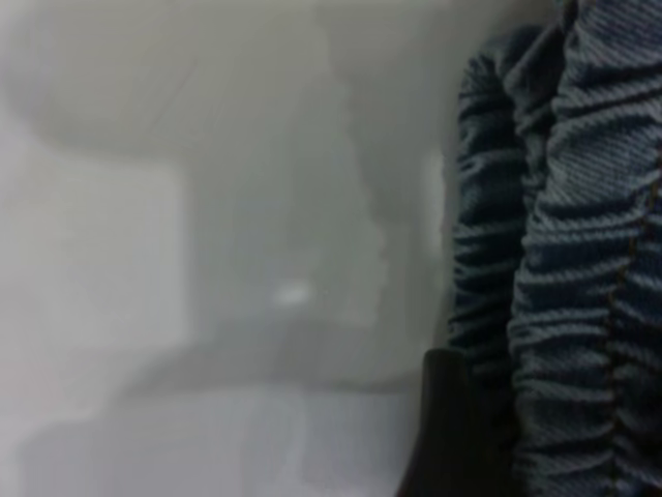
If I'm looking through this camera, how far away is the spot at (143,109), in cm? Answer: 12 centimetres
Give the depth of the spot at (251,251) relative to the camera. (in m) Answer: 0.13 metres
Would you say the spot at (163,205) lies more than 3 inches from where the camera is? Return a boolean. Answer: true
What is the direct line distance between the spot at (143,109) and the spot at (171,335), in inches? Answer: 2 inches
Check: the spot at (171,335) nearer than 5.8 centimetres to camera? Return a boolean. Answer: false
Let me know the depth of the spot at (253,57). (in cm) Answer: 13 centimetres
